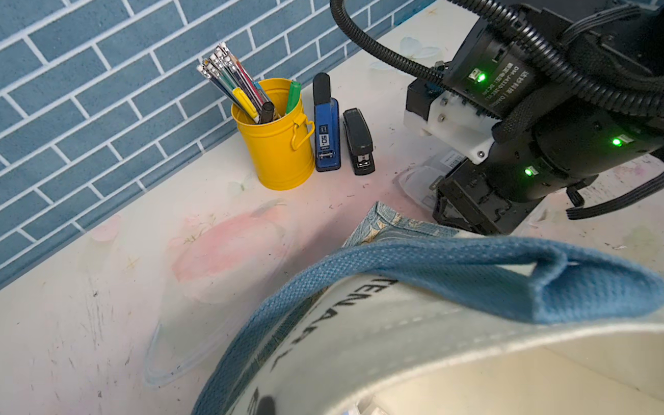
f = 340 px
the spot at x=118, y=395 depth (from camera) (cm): 35.9
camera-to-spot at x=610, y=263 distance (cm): 10.4
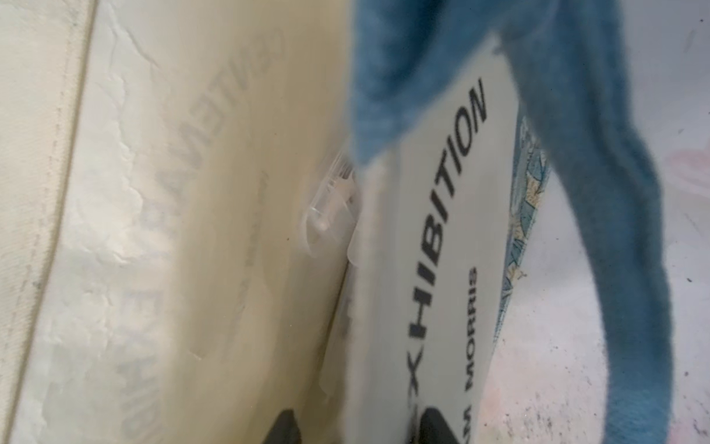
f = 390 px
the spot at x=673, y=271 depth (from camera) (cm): 21.3
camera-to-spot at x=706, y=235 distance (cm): 20.9
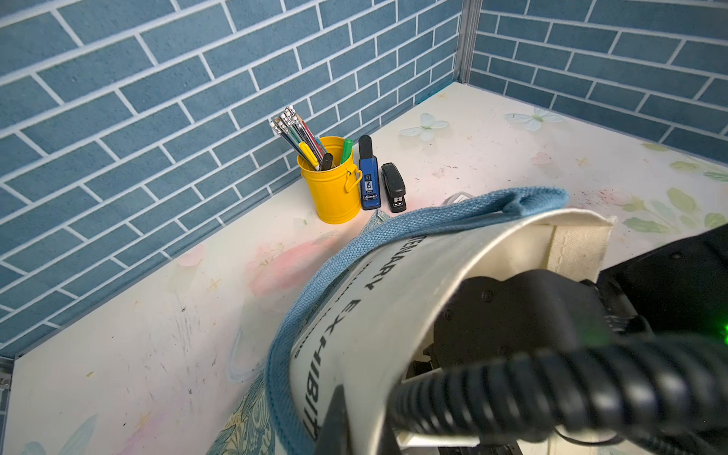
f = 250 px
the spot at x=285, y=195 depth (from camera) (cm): 56.3
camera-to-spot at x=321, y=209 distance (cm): 48.3
